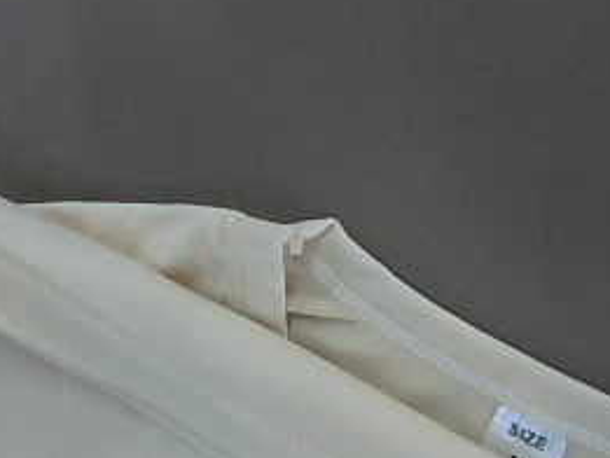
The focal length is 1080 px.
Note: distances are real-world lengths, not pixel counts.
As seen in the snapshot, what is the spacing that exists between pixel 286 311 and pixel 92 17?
4.22 inches

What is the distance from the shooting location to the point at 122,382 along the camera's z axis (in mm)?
330

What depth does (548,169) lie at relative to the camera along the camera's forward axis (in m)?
0.286

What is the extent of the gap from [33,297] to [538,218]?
0.148 meters

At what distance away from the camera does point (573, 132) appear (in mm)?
283

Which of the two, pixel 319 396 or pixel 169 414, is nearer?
pixel 319 396

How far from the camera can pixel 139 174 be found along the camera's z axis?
12.93 inches

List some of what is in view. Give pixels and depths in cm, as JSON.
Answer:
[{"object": "neck label", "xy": [522, 440], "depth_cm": 29.5}]

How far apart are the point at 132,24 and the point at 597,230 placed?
5.83 inches

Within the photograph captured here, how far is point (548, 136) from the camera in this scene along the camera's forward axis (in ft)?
0.936

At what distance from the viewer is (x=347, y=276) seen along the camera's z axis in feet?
1.007

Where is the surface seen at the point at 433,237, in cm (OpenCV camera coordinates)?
(3.5, 0.2, 29.9)

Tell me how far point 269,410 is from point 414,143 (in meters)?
0.087

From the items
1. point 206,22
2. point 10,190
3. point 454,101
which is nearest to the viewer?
point 454,101

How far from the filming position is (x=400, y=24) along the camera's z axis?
0.294 m

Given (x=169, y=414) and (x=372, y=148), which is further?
(x=169, y=414)

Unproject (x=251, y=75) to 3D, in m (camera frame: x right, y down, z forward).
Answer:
(-0.016, -0.044, 0.311)

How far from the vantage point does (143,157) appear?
0.327m
